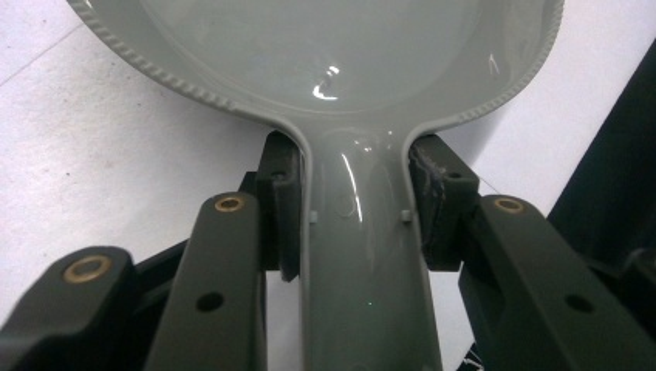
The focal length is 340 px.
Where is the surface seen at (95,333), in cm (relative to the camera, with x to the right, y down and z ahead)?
(-3.5, 2.2, 4.9)

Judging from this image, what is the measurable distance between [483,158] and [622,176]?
70 millimetres

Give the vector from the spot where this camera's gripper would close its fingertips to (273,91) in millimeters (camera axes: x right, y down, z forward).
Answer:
(-24, -29, 13)

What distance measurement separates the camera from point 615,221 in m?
0.149

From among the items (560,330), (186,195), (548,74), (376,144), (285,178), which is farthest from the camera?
(548,74)

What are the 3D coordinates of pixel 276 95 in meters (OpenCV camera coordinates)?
(-0.019, -0.033, 0.120)

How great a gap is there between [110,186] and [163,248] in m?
0.030

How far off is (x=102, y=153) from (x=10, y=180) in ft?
0.100

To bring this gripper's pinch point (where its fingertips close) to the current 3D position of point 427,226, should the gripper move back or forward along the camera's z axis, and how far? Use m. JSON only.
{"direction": "back", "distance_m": 0.022}

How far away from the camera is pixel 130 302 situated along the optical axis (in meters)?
0.061

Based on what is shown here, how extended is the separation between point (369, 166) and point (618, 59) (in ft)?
0.529

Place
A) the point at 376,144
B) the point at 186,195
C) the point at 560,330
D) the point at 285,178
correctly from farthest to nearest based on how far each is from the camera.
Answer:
the point at 186,195 > the point at 376,144 > the point at 285,178 > the point at 560,330

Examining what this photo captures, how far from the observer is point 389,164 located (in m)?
0.100

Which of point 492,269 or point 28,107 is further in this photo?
point 28,107

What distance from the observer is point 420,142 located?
9.9 centimetres

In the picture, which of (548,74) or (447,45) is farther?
(548,74)

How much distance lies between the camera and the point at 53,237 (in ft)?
0.376

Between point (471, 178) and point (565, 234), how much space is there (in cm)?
9.7

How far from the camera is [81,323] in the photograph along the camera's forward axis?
49mm

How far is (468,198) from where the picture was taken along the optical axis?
0.080 m

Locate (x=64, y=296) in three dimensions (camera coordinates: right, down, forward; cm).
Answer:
(-4.2, 1.8, 5.3)

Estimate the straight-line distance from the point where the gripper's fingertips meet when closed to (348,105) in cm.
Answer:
2.9

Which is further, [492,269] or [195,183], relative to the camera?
[195,183]

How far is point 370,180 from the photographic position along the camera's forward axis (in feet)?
0.321

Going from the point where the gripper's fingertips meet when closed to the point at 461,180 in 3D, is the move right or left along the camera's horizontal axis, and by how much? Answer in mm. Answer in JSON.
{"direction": "right", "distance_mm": 26}

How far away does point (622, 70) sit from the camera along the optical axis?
0.549ft

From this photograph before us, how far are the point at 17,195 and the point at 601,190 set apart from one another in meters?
0.234
